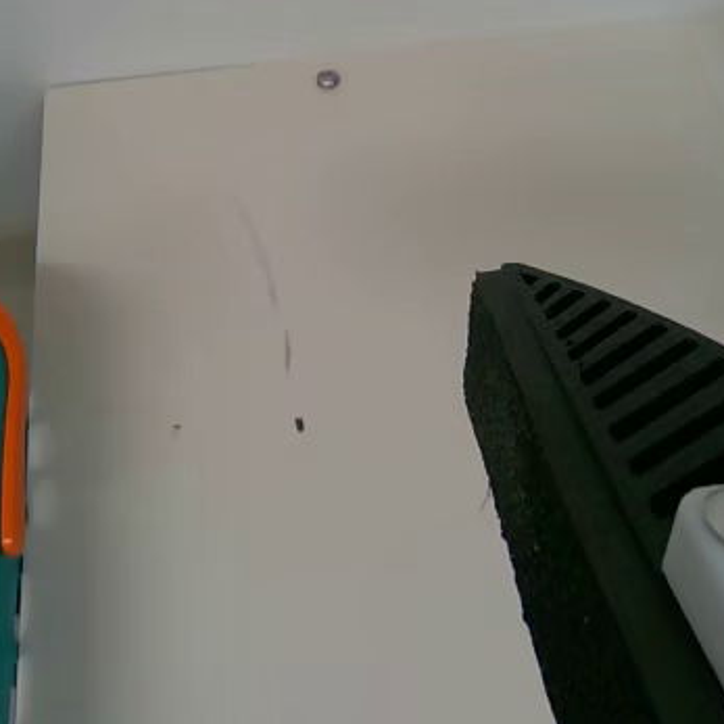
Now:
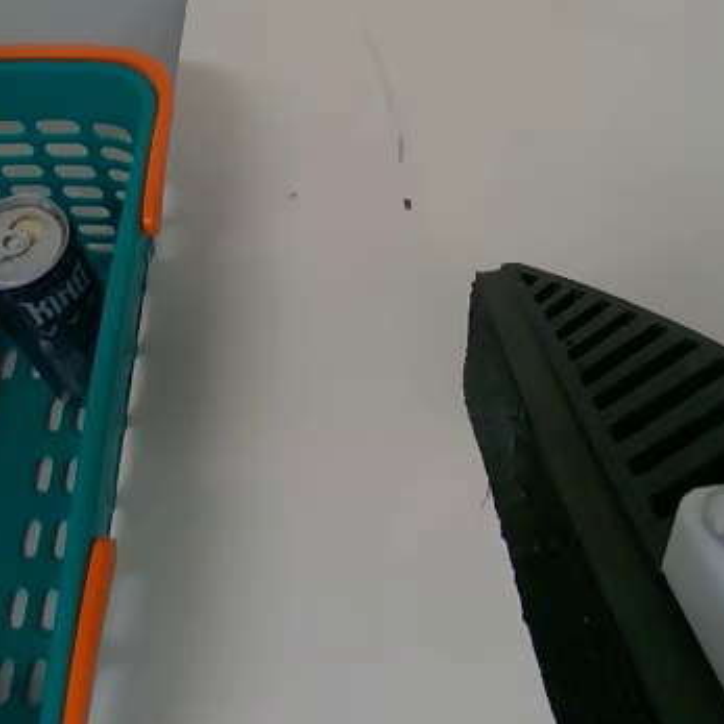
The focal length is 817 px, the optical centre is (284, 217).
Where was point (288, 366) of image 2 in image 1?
[187, 646]
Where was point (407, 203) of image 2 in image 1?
[299, 424]
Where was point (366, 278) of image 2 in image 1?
[262, 523]
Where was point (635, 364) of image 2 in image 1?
on the gripper
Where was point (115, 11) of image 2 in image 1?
out of view
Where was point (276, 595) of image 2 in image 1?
out of view
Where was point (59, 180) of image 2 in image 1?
out of view
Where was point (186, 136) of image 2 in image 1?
[52, 360]
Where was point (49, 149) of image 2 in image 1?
out of view
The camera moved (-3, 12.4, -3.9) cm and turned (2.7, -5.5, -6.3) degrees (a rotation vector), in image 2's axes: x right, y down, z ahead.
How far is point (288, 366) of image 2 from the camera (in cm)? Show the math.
In image 1: (187, 646)
Lens distortion: small
Corrected for the turn = (187, 646) rotated by (-2.7, 5.5, 6.3) degrees = (215, 683)
Disparity in y = 683 - 366 = 317 px
Pixels from centre = 683 - 217 = 466 px
Depth = (focal length * move down - pixels from centre * move ahead) / disparity = (817 * 12.4 - 466 * (-3.9)) / 317 = (10130.8 - (-1817.4)) / 317 = 11948.2 / 317 = 37.7 cm
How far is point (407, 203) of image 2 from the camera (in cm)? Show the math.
In image 1: (299, 424)
Lens distortion: small
Corrected for the turn = (299, 424) rotated by (-2.7, 5.5, 6.3) degrees = (353, 471)
Disparity in y = 471 - 203 = 268 px
Pixels from centre = 471 - 217 = 254 px
Depth = (focal length * move down - pixels from centre * move ahead) / disparity = (817 * 12.4 - 254 * (-3.9)) / 268 = (10130.8 - (-990.6)) / 268 = 11121.4 / 268 = 41.5 cm
